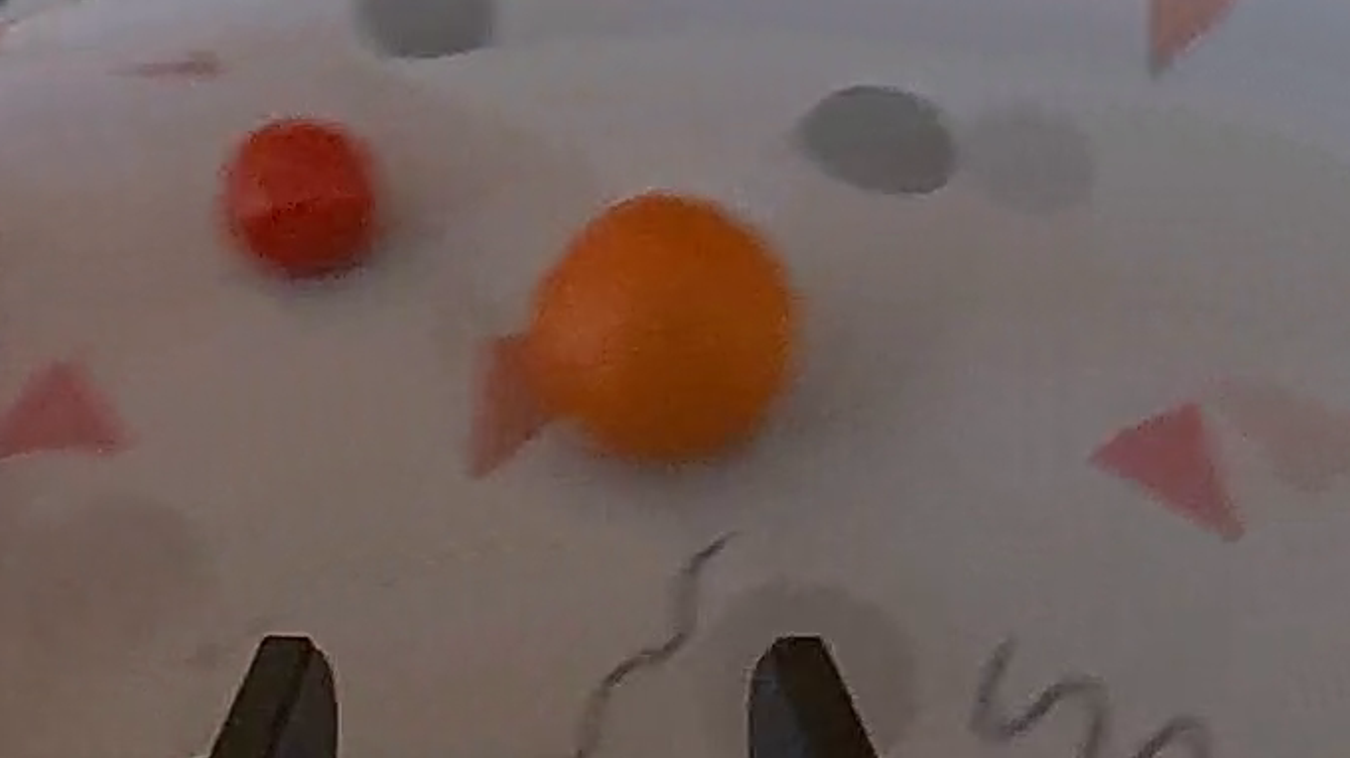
<question>Would cropping away the left half of this picture keep the tomato @ (294, 187) in view?</question>
<answer>no</answer>
<question>If a laser dot intended for the tomato @ (294, 187) fell on the orange @ (660, 340), would the dot be off to the right or left of where it should be?</question>
<answer>right</answer>
<question>Scanning this photo from bottom to top, which of the orange @ (660, 340) or the tomato @ (294, 187) do you reach last?</question>
<answer>the tomato</answer>
